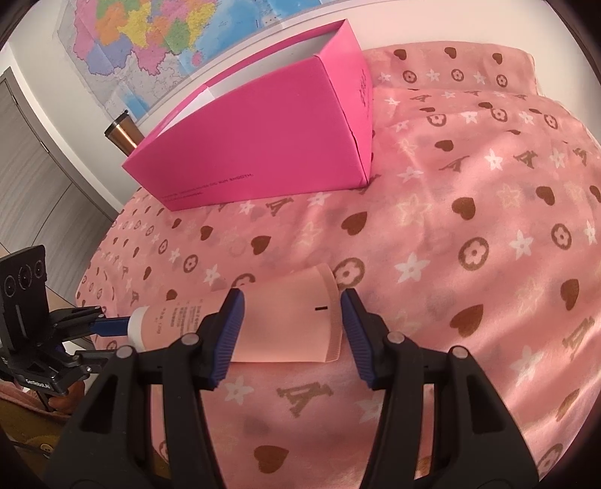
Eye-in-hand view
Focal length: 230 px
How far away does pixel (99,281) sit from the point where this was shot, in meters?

0.313 meters

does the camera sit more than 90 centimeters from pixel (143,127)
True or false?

False

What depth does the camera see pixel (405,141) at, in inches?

6.9 inches

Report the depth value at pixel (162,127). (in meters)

0.294 meters

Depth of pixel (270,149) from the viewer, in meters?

0.166 meters

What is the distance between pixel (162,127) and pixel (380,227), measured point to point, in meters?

0.345 meters

